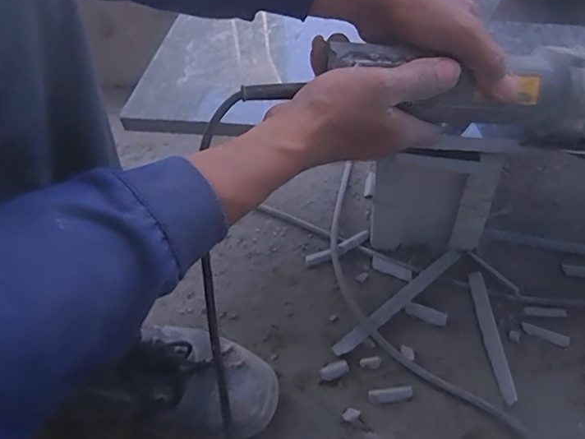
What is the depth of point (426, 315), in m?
0.599
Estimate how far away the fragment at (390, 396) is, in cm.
54.7
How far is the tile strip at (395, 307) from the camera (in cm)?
60.8
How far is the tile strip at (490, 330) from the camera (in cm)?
58.7
